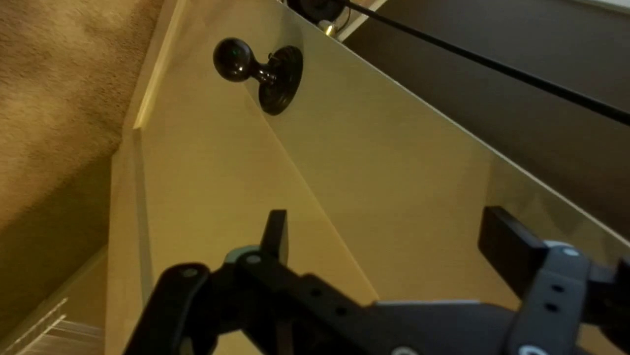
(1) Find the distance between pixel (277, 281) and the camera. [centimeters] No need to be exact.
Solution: Pixel (277, 281) sits about 10 cm away.
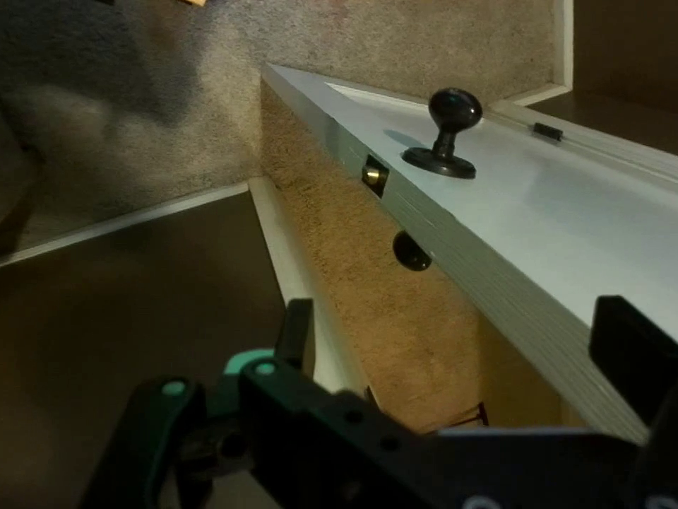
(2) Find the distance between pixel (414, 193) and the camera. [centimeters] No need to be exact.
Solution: Pixel (414, 193) sits about 39 cm away.
